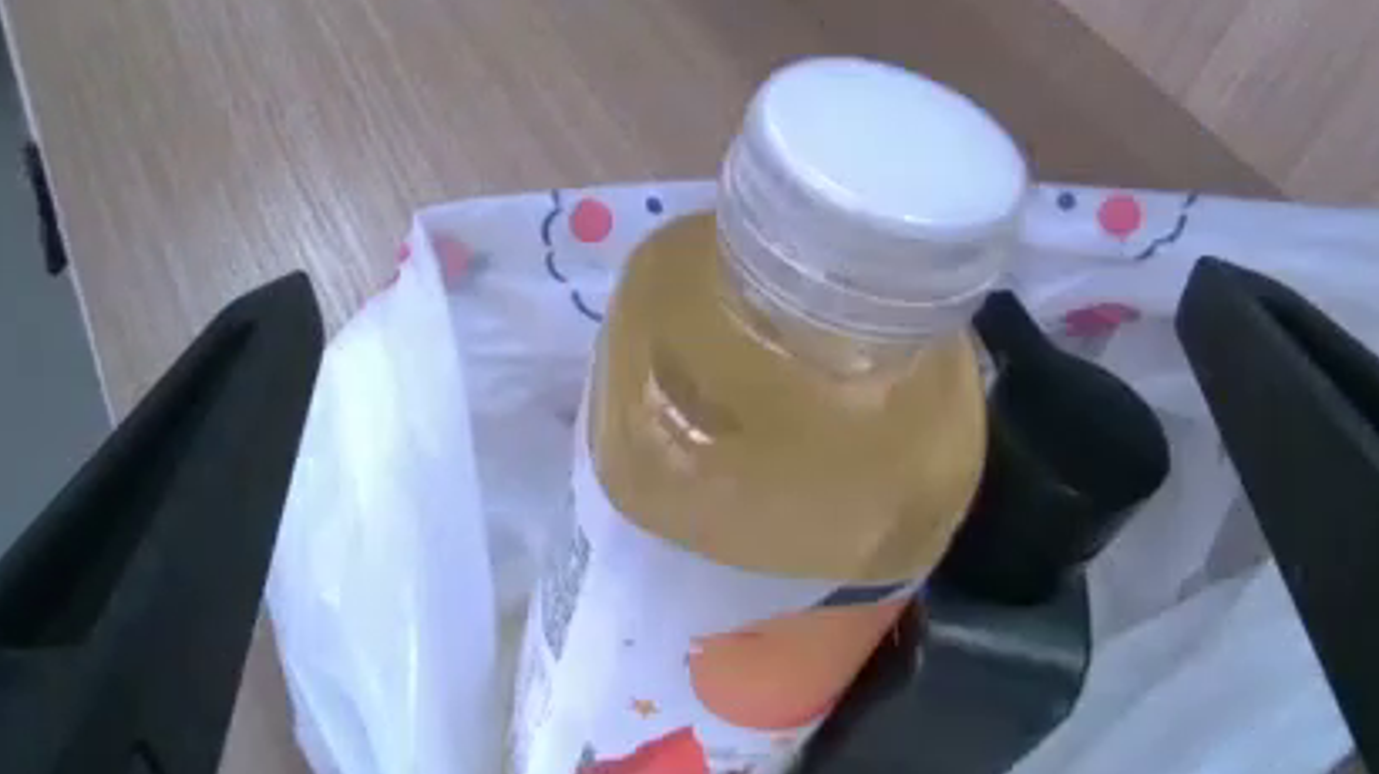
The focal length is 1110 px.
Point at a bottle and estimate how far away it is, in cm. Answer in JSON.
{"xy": [778, 435], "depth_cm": 15.2}
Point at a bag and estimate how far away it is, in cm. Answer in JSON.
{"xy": [1195, 738], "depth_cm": 24.9}
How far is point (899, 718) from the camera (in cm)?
21.3
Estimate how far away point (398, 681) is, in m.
0.22
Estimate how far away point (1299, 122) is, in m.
0.47
